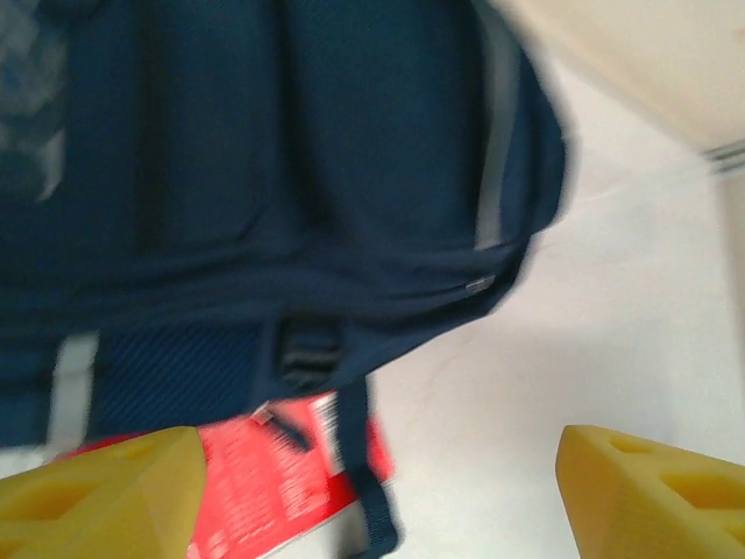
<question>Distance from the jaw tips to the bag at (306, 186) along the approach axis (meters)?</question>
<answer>The approach depth from the fingertips to the bag at (306, 186) is about 0.117 meters.</answer>
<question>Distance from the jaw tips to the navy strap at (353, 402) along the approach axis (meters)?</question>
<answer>The approach depth from the fingertips to the navy strap at (353, 402) is about 0.141 meters.</answer>
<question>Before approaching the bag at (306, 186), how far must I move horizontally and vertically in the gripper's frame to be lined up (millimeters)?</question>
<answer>To center the bag at (306, 186) on the tool axis, the gripper moves 30 millimeters left and 24 millimeters up.</answer>
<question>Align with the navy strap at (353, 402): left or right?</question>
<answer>To grasp the navy strap at (353, 402), the jaws have to slide left.</answer>
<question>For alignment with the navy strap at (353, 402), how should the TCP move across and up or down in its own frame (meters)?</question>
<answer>The alignment correction needed for the navy strap at (353, 402) in the end effector's frame is 0.014 meters left and 0.109 meters down.</answer>
